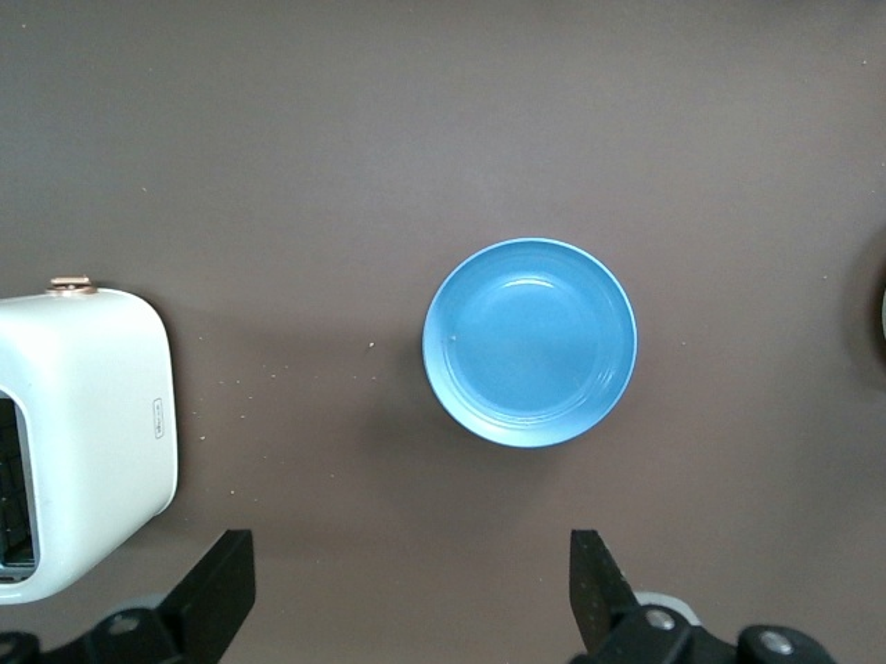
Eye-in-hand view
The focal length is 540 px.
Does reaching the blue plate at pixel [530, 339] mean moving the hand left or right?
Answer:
right
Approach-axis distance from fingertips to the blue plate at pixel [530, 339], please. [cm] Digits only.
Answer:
35.5
